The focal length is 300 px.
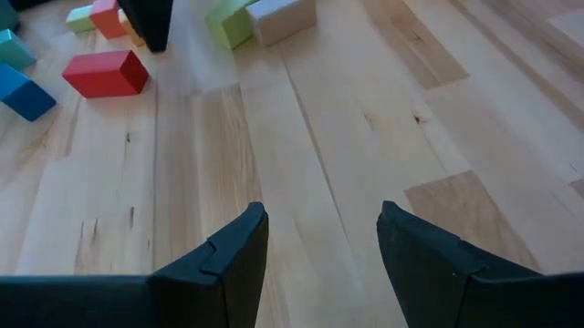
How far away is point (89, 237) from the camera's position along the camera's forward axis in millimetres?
203

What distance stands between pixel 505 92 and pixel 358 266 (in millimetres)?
169

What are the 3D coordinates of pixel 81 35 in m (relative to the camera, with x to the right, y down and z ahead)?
(-0.262, -0.161, 0.360)

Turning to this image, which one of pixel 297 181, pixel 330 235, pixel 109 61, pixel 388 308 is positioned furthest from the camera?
pixel 109 61

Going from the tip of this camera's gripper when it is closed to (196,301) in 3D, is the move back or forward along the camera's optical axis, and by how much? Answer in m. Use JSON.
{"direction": "back", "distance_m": 0.062}

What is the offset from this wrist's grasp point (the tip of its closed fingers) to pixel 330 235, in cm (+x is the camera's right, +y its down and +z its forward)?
(1.2, 2.2, 6.8)

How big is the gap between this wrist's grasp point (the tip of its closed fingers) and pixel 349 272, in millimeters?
71

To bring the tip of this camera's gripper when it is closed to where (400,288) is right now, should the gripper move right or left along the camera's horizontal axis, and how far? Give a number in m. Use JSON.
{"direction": "right", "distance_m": 0.021}

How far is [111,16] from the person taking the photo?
1.060 feet

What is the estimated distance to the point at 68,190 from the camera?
22.8cm

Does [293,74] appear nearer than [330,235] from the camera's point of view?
No

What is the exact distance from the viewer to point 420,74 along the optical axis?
0.778 feet

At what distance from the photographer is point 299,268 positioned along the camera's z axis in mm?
169

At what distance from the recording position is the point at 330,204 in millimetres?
188

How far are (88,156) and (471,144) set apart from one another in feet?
0.97

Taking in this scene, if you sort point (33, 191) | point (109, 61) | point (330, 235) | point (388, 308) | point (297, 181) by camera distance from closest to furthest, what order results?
point (388, 308) < point (330, 235) < point (297, 181) < point (33, 191) < point (109, 61)

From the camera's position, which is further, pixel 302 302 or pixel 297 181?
pixel 297 181

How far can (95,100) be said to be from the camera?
286 millimetres

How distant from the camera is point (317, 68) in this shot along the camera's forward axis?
26.0 centimetres

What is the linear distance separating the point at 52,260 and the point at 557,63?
15.34 inches

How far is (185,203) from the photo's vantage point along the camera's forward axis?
0.21 metres

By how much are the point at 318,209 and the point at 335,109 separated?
8.5cm

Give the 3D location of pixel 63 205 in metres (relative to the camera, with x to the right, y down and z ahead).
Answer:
(-0.176, 0.029, 0.222)

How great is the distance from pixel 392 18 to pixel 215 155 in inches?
8.35

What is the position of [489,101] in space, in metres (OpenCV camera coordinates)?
(0.142, -0.047, 0.212)

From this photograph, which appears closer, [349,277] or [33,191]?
[349,277]

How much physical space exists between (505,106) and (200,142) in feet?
0.75
